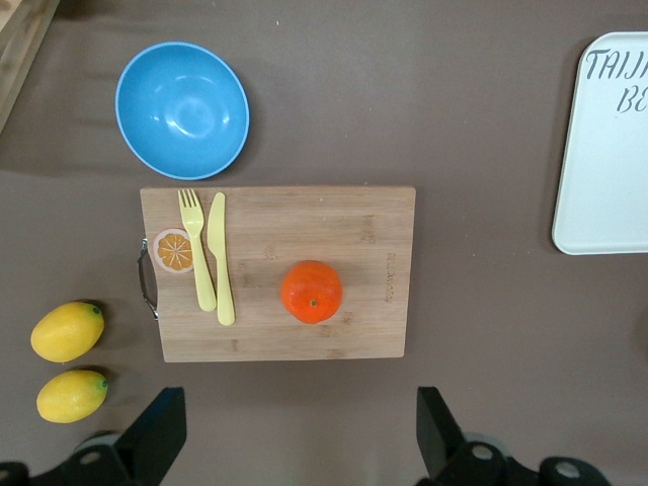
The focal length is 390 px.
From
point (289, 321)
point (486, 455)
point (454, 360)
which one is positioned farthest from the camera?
point (454, 360)

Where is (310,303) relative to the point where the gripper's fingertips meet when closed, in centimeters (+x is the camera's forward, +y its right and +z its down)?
(28.9, -0.9, 0.2)

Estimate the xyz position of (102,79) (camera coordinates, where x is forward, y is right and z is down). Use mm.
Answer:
(429, -248, -185)

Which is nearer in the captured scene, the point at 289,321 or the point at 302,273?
the point at 302,273

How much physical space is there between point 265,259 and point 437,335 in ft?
0.863

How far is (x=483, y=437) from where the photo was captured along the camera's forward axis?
60.6cm

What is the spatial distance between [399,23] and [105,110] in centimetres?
34.2

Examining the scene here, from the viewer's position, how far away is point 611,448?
2.067 feet

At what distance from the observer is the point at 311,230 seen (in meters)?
0.485

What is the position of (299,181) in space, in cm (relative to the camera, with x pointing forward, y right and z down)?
(47.7, -3.4, -8.0)

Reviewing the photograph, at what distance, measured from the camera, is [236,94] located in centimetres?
41.1

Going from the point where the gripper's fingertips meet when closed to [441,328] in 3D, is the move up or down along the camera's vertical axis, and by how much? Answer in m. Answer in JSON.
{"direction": "down", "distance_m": 0.051}

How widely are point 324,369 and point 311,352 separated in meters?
0.040

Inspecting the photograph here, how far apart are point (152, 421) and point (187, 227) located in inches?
14.58

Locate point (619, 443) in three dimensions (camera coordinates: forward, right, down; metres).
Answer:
(0.629, 0.471, 0.317)

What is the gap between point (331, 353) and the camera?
53.7cm

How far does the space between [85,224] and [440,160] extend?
17.36 inches

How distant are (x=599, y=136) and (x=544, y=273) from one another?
0.185m

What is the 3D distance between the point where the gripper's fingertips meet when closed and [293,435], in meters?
0.479

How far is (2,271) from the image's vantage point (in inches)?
19.19

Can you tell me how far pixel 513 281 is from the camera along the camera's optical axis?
532 millimetres

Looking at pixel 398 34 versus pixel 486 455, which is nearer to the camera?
pixel 486 455

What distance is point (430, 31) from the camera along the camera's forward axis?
0.434 metres

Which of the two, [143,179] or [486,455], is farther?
[143,179]

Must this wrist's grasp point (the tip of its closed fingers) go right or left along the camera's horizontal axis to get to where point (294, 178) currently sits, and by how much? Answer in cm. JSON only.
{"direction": "left", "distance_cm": 3.0}

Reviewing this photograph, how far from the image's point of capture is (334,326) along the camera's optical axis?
0.526 meters

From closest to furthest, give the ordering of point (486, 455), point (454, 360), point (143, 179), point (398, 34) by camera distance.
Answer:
point (486, 455)
point (398, 34)
point (143, 179)
point (454, 360)
